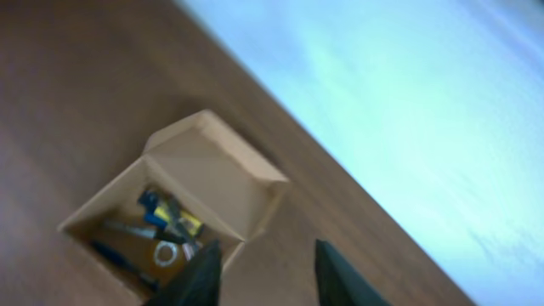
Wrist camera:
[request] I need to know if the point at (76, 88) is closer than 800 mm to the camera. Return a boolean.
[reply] true
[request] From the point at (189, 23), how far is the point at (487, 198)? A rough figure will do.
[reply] approximately 678 mm
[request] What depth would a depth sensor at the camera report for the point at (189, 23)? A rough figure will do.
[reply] approximately 638 mm
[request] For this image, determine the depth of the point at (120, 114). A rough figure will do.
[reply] approximately 506 mm
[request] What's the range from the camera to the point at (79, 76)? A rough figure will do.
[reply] approximately 509 mm
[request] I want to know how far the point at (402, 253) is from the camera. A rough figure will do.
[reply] approximately 583 mm
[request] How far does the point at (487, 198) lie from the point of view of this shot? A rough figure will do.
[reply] approximately 424 mm
